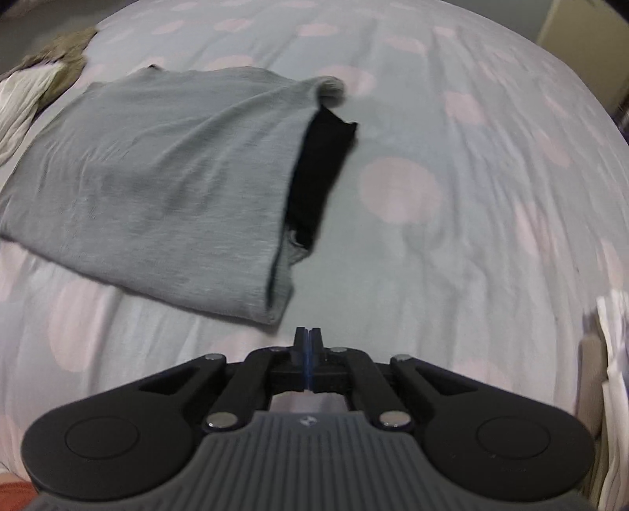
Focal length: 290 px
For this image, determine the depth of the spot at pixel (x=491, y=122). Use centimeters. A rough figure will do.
27 cm
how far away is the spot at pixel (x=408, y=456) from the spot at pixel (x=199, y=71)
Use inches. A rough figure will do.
15 in
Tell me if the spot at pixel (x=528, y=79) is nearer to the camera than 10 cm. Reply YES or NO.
NO
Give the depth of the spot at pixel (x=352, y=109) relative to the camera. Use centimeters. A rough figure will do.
25 cm
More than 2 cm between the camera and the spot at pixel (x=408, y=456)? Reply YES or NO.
YES
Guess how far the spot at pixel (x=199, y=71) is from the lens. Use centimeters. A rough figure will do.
28 cm
